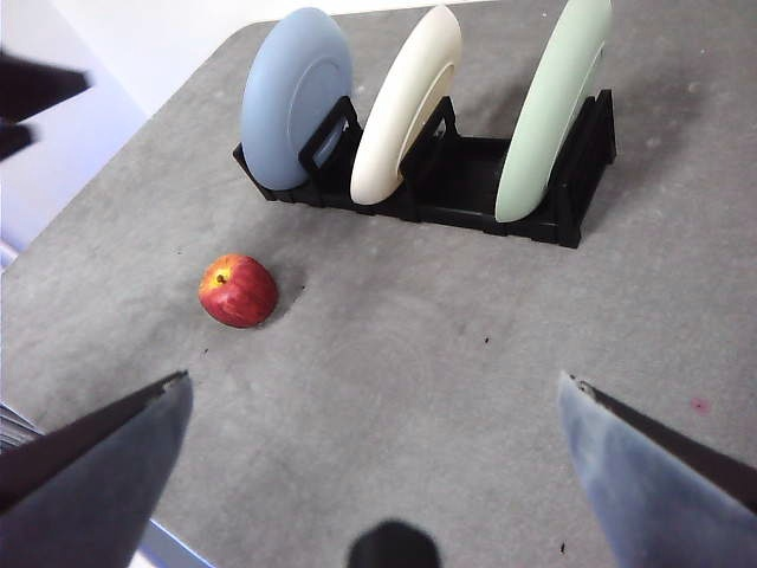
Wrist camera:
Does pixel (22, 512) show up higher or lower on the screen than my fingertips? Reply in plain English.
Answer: In the photo, pixel (22, 512) appears lower than the fingertips.
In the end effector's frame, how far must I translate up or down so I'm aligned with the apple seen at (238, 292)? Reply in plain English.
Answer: It's 12 cm down.
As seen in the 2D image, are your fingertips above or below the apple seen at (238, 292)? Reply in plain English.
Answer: In the 2D image, the fingertips are below the apple seen at (238, 292).
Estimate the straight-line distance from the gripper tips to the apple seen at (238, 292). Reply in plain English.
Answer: Approximately 41 cm.
